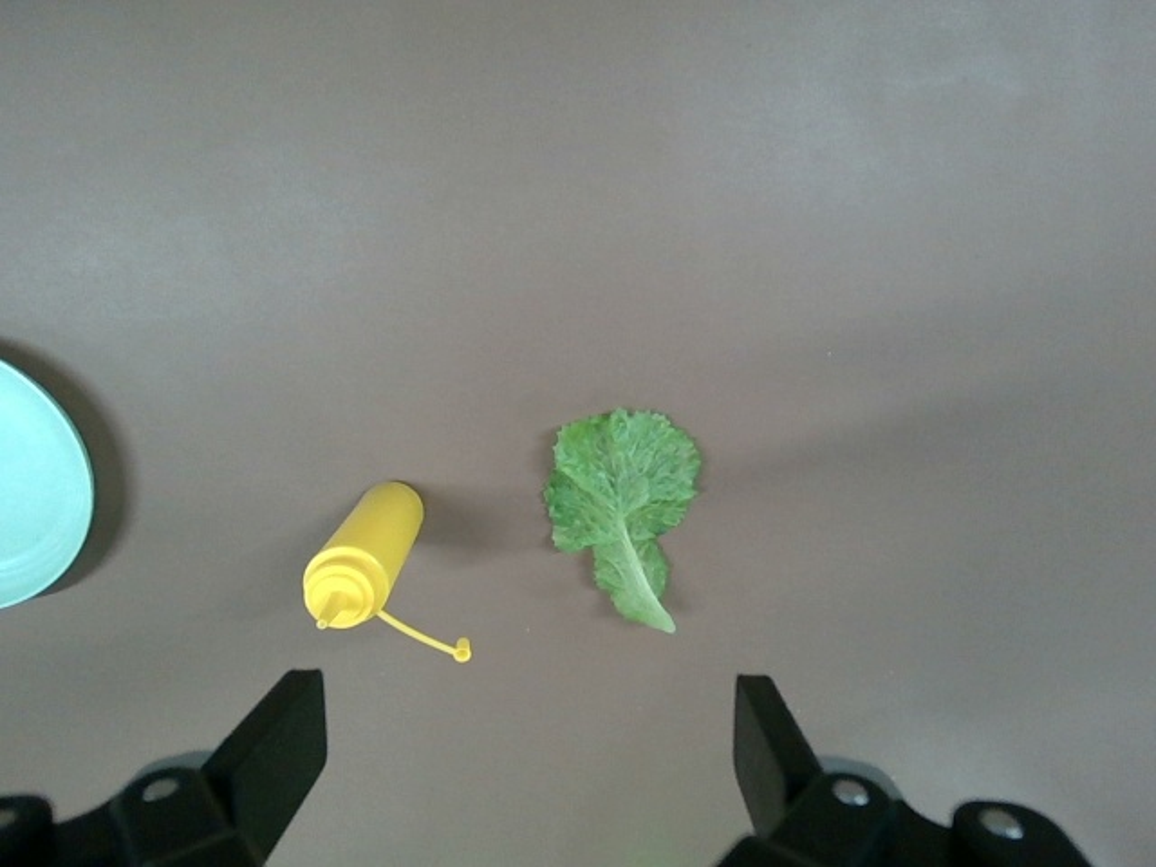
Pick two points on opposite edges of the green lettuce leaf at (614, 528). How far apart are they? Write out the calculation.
Physical size ≈ 13.9 cm
Edges: (604, 591), (633, 413)
Apparent size = √((633 - 604)² + (591 - 413)²) = 180 px
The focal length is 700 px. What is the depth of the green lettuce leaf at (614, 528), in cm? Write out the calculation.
Distance = focal length · physical size / apparent size = 700 · 13.9 / 180 = 54.1 cm
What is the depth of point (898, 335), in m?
0.521
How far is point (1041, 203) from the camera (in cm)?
50.5
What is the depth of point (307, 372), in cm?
49.8
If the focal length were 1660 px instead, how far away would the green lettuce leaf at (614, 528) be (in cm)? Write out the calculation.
Distance = focal length · physical size / apparent size = 1660 · 13.9 / 180 = 128.2 cm
